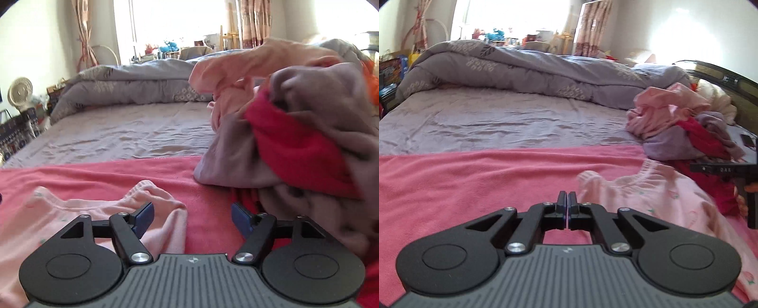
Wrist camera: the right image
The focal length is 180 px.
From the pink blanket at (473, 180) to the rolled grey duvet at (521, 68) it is 25 inches.
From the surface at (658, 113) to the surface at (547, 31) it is 86 inches.
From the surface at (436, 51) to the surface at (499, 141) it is 27 inches.
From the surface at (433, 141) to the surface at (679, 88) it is 27 inches.
